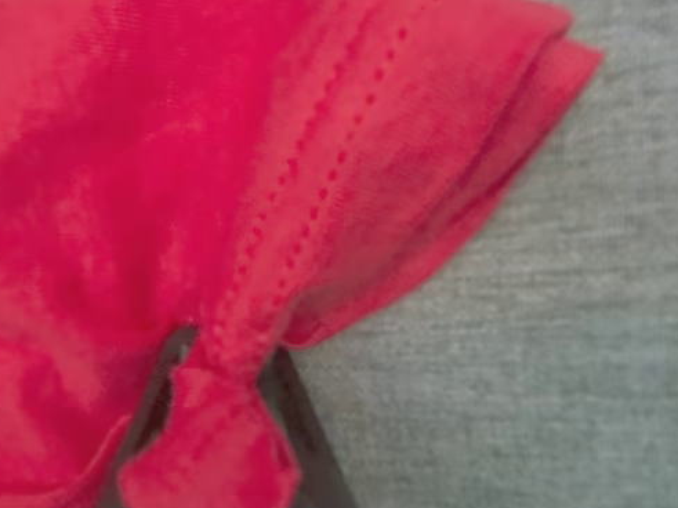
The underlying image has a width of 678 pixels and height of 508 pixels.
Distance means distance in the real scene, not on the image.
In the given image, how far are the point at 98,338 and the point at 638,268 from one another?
68 mm

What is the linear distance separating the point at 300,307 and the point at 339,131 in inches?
0.88

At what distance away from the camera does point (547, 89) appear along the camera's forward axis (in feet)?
0.28

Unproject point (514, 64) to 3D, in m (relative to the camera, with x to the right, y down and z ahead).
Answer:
(0.019, -0.021, 0.081)

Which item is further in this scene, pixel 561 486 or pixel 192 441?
pixel 561 486

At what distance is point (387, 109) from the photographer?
0.263ft

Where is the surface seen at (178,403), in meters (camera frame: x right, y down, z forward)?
(-0.018, 0.017, 0.075)

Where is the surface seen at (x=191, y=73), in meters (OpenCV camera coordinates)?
(-0.020, -0.024, 0.089)

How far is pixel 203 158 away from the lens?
0.294 feet

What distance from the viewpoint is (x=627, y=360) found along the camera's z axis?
0.09 metres

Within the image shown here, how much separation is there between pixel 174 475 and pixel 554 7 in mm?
66

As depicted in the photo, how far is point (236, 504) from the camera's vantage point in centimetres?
6.6

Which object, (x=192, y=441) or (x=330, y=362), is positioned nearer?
(x=192, y=441)

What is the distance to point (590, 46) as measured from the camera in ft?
0.29

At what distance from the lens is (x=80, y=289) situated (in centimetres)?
9.0

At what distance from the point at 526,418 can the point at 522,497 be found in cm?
1.0

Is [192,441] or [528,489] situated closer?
[192,441]

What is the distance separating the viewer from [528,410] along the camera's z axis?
0.09 meters

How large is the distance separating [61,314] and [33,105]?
0.094 ft

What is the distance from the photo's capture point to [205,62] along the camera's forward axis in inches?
3.47

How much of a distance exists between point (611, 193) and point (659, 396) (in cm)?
2.5
